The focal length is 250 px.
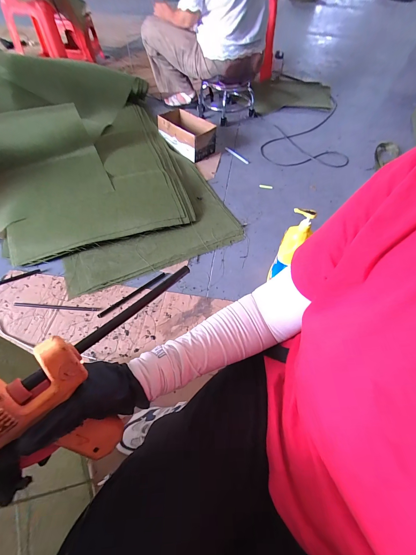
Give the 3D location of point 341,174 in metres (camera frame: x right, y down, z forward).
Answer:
(0.704, -0.545, 1.336)

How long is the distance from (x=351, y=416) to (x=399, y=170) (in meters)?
0.208

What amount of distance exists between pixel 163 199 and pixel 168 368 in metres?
0.892

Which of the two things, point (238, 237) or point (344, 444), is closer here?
point (344, 444)

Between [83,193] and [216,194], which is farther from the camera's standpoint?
[216,194]

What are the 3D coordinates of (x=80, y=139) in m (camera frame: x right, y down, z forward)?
(-0.617, -0.669, 1.226)

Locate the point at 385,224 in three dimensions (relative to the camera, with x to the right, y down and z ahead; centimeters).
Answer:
(14.3, -4.2, 20.4)

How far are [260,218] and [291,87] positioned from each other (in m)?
1.456

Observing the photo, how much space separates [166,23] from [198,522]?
6.252 ft

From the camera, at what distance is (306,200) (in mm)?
1249

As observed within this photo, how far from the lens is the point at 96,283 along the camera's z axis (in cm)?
88.3

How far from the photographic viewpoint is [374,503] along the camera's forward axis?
188mm

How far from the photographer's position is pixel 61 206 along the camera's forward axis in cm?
98.0

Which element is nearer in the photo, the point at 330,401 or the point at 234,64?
the point at 330,401

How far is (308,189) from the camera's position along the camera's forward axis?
1.273 metres

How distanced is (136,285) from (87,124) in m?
1.076

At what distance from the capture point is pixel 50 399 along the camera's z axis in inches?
8.82

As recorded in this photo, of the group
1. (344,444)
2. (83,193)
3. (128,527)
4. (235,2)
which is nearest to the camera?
(344,444)

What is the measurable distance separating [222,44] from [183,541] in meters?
1.798

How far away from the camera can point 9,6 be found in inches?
56.20

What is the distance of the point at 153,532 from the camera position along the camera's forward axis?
1.065ft

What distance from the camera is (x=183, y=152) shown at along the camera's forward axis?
134.3 cm

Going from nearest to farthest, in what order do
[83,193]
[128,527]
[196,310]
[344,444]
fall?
[344,444], [128,527], [196,310], [83,193]
